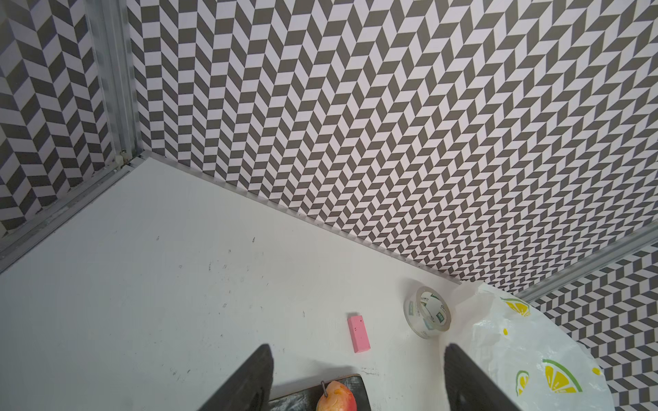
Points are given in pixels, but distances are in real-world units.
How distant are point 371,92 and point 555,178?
17.56 inches

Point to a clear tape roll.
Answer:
[427, 312]

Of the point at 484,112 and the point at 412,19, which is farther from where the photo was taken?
the point at 484,112

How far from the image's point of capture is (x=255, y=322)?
38.1 cm

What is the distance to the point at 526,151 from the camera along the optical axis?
47.0 cm

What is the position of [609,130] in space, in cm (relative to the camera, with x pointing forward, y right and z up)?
(43.9, 49.9, 16.7)

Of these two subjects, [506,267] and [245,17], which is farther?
[506,267]

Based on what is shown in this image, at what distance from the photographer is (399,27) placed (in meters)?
0.343

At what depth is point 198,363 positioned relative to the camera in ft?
1.031

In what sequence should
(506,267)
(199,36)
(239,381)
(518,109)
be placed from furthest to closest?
(506,267)
(518,109)
(199,36)
(239,381)

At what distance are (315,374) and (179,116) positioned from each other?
0.498 m

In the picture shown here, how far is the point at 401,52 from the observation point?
363 millimetres

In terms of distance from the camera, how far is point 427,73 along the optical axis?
38.1cm

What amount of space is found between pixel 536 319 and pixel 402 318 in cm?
26.9

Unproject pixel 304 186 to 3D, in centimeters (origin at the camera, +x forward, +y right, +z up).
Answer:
(52.5, -10.3, 7.4)

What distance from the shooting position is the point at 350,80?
0.388 m

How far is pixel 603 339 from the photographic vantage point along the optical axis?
0.622m

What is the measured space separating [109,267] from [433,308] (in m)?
0.622
